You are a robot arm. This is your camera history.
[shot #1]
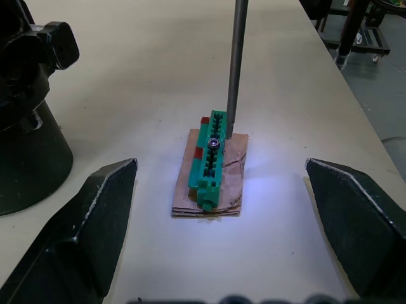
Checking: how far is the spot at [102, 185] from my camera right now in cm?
7.1 centimetres
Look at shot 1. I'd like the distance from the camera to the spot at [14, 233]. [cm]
9.0 centimetres
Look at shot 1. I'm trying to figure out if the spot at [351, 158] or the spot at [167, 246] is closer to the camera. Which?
the spot at [167, 246]
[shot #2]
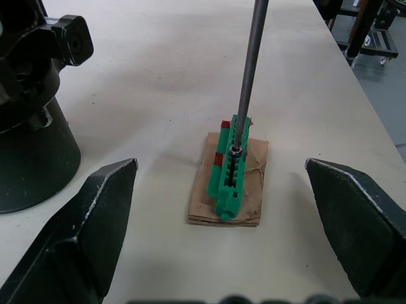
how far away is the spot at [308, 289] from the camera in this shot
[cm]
7.5 centimetres
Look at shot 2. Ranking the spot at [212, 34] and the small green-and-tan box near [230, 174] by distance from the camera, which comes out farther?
the spot at [212, 34]
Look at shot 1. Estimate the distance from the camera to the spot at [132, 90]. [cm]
15.7 centimetres
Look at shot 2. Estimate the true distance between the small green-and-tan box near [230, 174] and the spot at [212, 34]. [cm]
16.3 centimetres
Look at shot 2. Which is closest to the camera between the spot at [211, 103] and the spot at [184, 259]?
the spot at [184, 259]
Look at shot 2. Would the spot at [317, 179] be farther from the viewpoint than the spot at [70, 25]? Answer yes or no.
yes
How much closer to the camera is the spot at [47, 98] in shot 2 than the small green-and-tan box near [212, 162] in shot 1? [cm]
2.4 centimetres
